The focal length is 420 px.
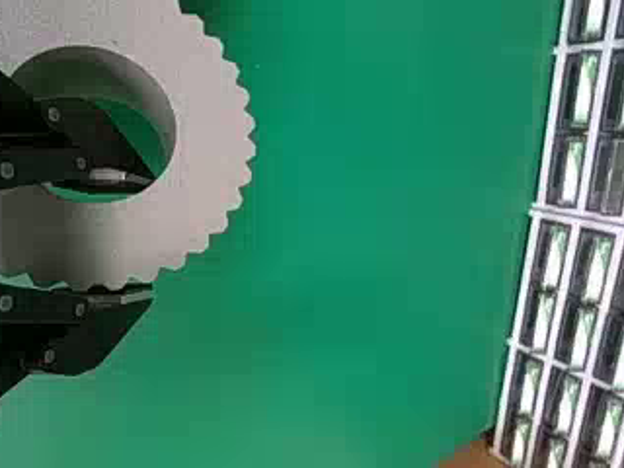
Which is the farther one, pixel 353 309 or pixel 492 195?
pixel 492 195

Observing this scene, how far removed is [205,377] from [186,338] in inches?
1.30

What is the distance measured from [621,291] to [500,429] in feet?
0.762

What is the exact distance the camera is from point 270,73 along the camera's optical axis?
0.859ft

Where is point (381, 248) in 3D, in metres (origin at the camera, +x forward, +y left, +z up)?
(0.345, -0.057, -0.012)

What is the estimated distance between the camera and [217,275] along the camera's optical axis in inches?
10.60

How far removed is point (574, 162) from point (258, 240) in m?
0.339

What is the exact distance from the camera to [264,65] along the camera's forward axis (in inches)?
10.18

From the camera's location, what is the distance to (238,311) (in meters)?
0.282

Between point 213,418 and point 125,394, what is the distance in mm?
65

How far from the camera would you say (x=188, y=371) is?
0.888 feet

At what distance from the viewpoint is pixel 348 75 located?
0.293 meters

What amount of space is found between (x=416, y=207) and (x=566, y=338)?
24.1 centimetres

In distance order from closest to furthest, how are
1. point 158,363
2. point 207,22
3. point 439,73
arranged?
1. point 207,22
2. point 158,363
3. point 439,73

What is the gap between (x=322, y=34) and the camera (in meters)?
0.276

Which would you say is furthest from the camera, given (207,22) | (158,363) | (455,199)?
(455,199)

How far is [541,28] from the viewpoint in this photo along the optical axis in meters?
0.401

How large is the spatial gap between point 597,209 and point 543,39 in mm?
176

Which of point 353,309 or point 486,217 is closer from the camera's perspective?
point 353,309

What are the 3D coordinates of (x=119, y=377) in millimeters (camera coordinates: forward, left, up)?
(247, 112, -84)

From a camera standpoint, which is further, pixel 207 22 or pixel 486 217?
pixel 486 217

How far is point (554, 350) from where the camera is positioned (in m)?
0.450

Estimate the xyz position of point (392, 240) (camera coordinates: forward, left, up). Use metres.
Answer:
(0.350, -0.068, -0.006)
